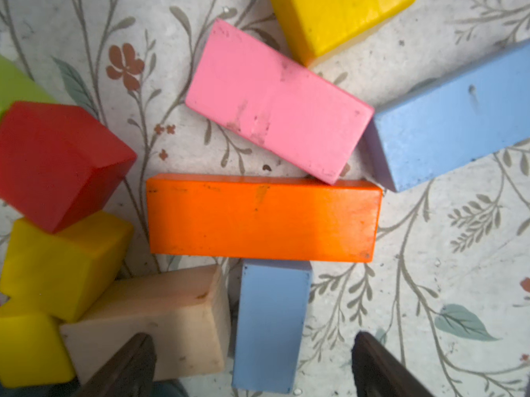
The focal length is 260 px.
> From the camera's view, the shorter blue bar at column 271, row 321 is not on which side of the tan block at column 161, row 318: left or right?
Left.
> A curtain drawn across the picture starting from the right side would cover which first, the pink bar at column 275, row 103 or the tan block at column 161, row 318?
The pink bar.
